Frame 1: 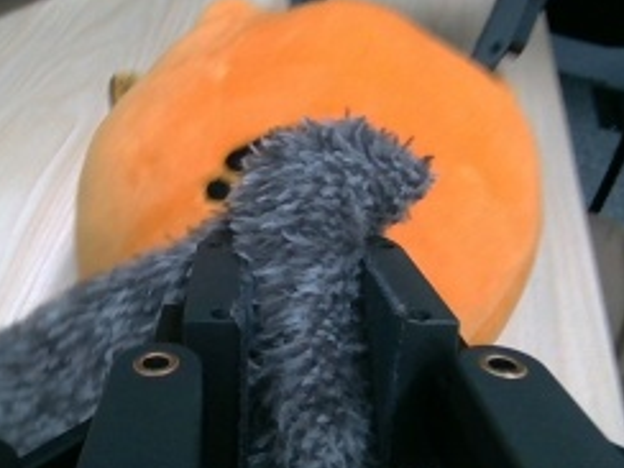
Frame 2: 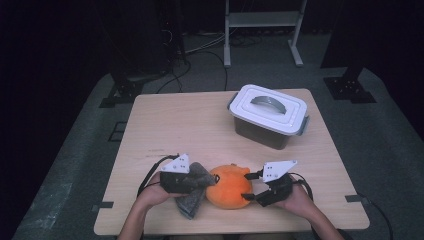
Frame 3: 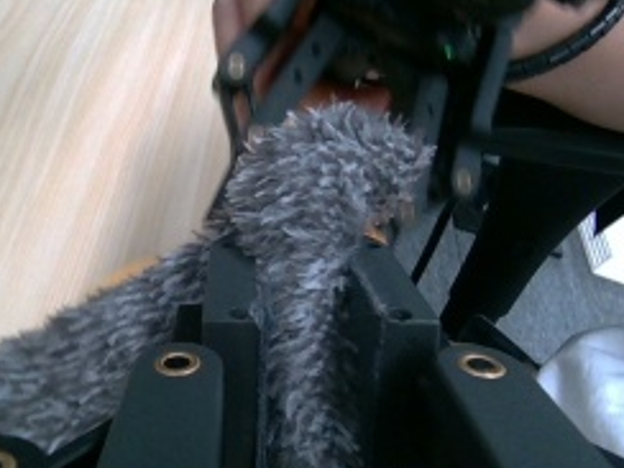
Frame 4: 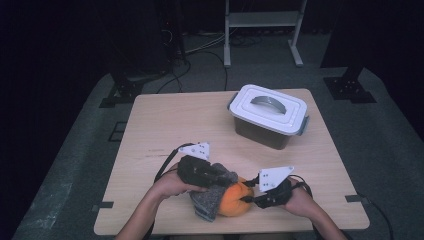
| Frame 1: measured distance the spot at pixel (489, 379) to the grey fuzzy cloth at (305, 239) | 39 millimeters |
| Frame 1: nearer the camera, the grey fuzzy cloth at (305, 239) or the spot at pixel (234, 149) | the grey fuzzy cloth at (305, 239) |
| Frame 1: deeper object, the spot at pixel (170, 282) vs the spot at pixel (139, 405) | the spot at pixel (170, 282) |
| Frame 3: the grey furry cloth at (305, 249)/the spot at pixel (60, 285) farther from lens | the spot at pixel (60, 285) |
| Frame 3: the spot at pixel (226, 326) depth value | 78 millimeters |
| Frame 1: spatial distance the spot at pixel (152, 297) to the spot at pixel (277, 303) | 24 millimeters |
